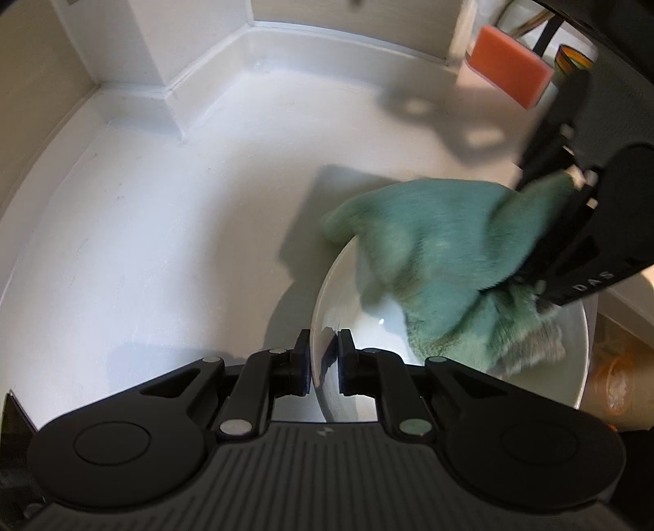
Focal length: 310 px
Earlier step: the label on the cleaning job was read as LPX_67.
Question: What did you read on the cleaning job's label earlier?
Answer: The label read LPX_67.

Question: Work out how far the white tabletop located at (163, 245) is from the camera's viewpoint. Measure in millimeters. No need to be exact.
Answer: About 242 mm.

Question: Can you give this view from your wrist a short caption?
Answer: Two robot grippers wiping a white dish

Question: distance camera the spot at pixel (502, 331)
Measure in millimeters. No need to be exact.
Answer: About 167 mm.

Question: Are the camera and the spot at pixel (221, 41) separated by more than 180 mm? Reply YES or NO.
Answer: YES.

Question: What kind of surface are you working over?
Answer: A glossy white countertop

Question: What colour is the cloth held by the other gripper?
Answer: Teal green

